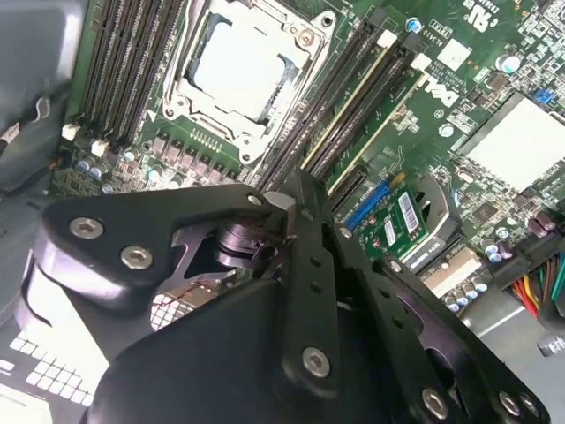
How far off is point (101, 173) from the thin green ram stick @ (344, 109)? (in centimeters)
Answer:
Looks like 17.4cm.
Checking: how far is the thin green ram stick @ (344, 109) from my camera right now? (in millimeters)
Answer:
About 206mm from the camera.
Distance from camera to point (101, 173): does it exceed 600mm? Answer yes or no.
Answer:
no
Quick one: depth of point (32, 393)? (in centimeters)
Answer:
About 17.4cm from the camera.
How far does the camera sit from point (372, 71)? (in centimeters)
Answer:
Depth: 19.2cm.
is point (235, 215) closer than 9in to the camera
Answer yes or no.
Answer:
yes
